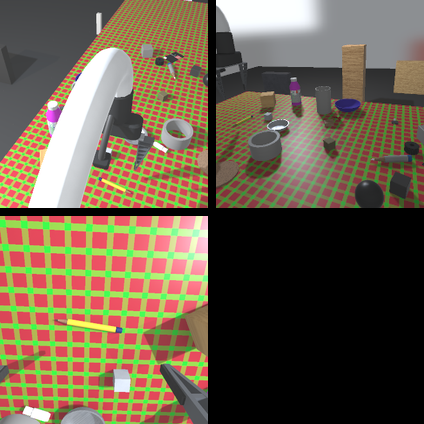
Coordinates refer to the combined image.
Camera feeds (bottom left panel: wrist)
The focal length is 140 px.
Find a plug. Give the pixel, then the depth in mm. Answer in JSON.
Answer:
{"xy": [36, 413], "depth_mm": 249}

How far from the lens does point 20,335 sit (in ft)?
0.712

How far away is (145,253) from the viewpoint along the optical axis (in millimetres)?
190

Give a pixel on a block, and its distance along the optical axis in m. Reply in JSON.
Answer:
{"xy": [121, 380], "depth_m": 0.218}

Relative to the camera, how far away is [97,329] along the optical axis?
8.27 inches

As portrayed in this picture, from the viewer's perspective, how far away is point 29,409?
25.1cm

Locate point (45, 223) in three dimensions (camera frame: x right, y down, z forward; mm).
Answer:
(-75, -124, 175)

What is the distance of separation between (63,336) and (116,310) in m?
0.093

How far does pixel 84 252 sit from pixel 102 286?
5.1cm

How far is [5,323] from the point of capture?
0.210m

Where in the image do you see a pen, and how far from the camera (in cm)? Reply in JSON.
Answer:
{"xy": [91, 325], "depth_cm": 20.7}

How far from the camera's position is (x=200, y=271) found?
199mm

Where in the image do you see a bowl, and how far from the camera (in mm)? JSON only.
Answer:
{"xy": [82, 419], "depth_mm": 266}

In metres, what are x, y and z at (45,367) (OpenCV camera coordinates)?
(-0.101, 0.081, 0.235)

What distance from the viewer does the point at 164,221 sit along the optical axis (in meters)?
0.180

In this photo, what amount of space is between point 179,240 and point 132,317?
0.393 ft

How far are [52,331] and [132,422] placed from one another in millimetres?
239

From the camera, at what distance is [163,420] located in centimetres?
27.8
